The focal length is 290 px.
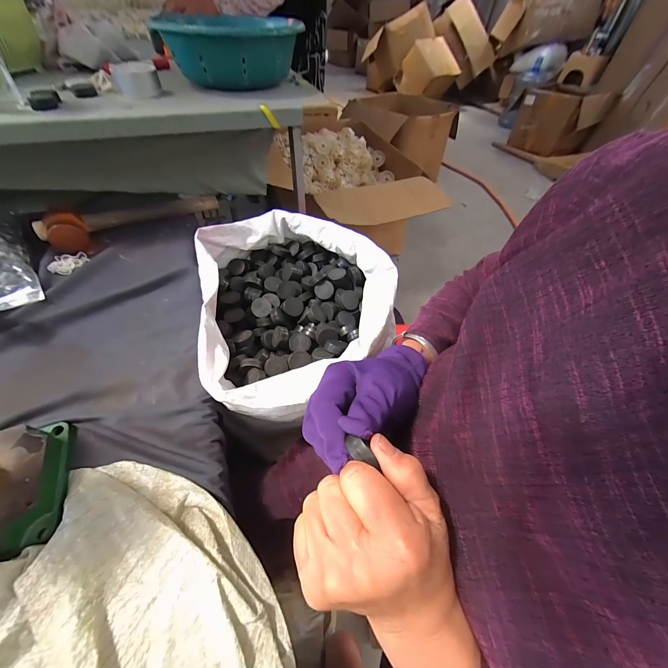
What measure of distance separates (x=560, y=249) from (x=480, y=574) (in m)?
0.214

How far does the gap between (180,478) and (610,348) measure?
355 millimetres

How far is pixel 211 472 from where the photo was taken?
0.296m

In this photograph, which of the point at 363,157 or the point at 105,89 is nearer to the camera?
the point at 105,89

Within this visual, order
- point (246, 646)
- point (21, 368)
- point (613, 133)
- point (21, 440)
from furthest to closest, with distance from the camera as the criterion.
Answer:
point (613, 133), point (21, 368), point (21, 440), point (246, 646)

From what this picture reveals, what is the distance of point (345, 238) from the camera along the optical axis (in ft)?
1.661

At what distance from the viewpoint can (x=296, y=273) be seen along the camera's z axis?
0.516 meters

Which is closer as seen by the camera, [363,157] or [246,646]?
[246,646]

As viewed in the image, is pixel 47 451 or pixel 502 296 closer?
pixel 502 296

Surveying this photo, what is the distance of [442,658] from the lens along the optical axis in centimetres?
16.5

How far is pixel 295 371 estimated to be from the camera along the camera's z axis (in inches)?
14.87

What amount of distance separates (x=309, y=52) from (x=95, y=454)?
4.800ft

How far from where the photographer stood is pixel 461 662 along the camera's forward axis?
0.539 ft

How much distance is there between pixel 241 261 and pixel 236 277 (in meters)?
0.042

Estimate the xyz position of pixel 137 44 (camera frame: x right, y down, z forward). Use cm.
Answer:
(-62.4, -91.9, 91.5)

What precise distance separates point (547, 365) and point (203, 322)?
1.214 feet

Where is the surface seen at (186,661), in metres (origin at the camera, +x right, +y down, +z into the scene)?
(-0.104, 0.230, 0.203)

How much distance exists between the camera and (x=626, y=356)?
15.0 cm

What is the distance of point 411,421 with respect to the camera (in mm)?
248

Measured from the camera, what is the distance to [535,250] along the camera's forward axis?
0.212 metres

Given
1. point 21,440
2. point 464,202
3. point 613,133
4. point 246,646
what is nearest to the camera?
point 246,646

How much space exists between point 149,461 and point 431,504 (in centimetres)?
27.7

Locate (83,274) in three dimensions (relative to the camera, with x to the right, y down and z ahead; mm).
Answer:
(-410, -98, 471)
